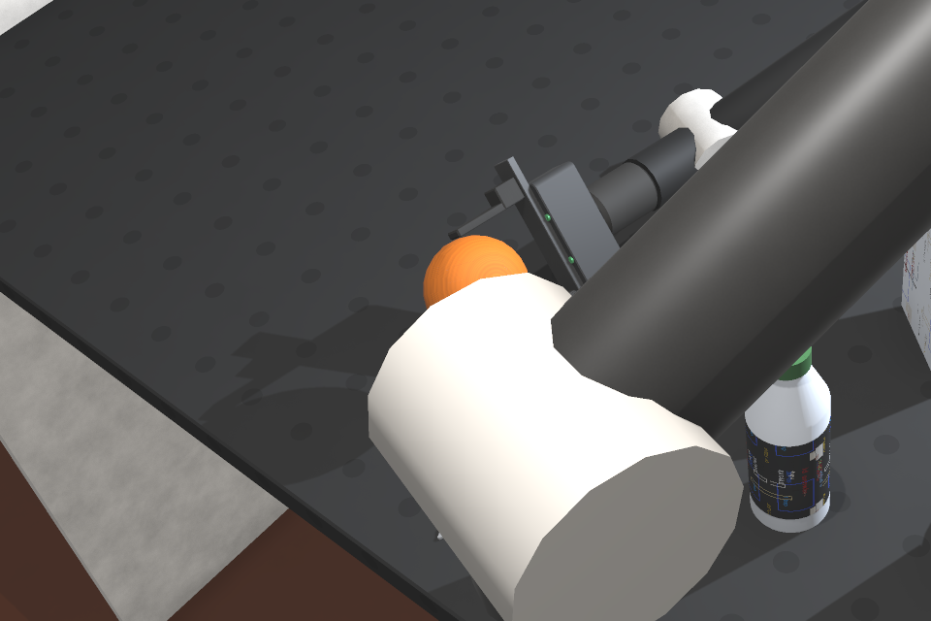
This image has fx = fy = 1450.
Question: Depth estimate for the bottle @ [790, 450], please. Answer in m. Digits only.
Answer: 0.881

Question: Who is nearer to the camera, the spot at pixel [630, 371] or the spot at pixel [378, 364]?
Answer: spot at pixel [630, 371]

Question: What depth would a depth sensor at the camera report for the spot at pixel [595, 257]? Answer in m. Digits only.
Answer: 1.018

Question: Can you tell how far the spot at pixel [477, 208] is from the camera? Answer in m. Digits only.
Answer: 1.212

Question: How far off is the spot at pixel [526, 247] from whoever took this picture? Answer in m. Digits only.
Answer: 1.169

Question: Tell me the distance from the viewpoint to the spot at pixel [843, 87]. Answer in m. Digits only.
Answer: 0.521

